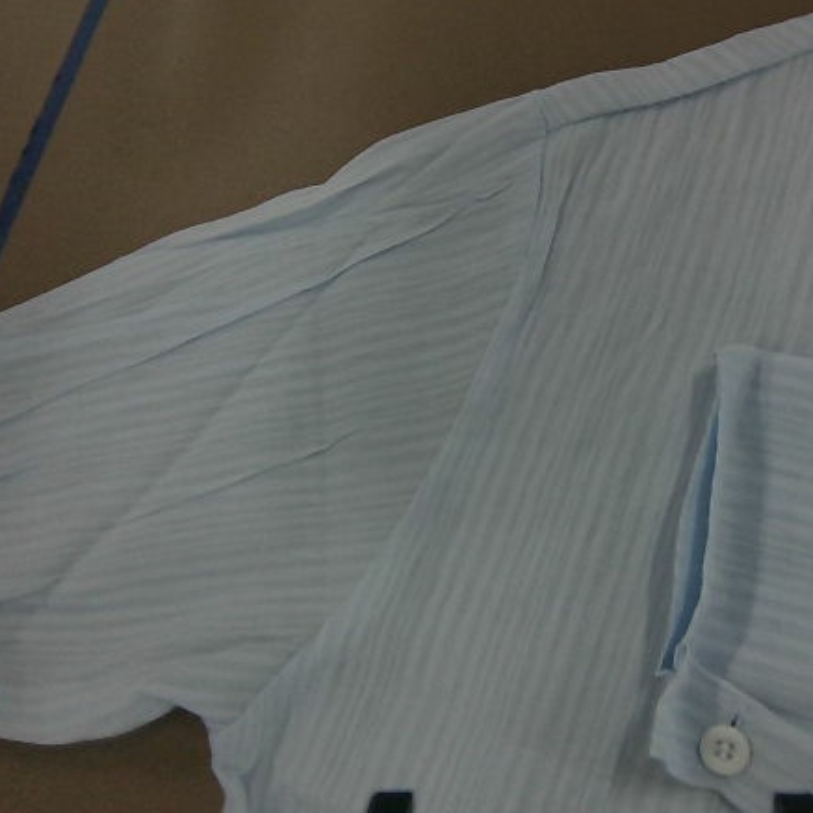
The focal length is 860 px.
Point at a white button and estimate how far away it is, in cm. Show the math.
Position in the image: (724, 748)
Edges: (700, 750), (748, 750)
Size in the image = 748 − 700 = 48 px
Physical size ≈ 1.2 cm
Distance = focal length × physical size ÷ size in the image = 860 × 1.2 ÷ 48 = 21.5 cm
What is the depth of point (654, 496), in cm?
24.2
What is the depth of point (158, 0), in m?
0.345
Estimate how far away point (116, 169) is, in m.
0.326
